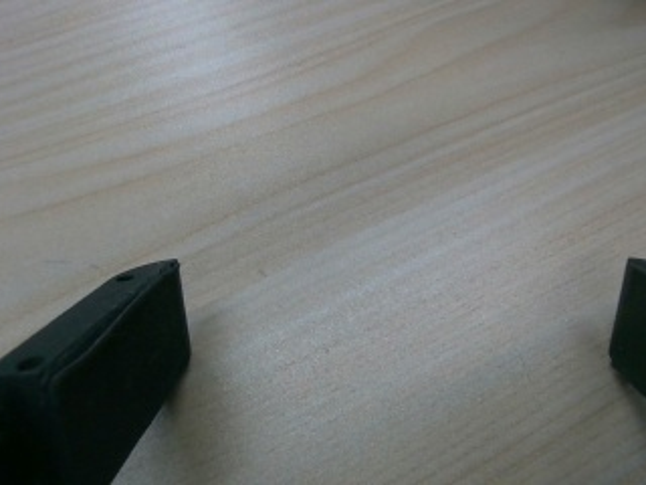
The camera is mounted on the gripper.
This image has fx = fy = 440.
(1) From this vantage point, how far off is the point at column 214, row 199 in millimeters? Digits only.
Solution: 134
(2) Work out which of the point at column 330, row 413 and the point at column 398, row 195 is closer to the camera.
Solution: point at column 330, row 413
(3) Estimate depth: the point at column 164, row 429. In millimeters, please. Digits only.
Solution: 105
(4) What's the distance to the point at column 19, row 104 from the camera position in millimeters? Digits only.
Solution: 159
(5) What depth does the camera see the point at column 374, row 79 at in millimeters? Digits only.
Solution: 153
